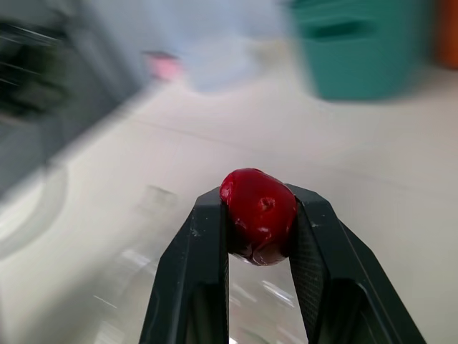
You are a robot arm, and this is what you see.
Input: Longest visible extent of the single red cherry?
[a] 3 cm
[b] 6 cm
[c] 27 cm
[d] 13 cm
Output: a
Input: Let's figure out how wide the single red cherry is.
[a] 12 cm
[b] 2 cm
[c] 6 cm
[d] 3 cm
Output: b
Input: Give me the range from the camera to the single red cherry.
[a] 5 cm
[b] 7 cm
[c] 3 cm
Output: b
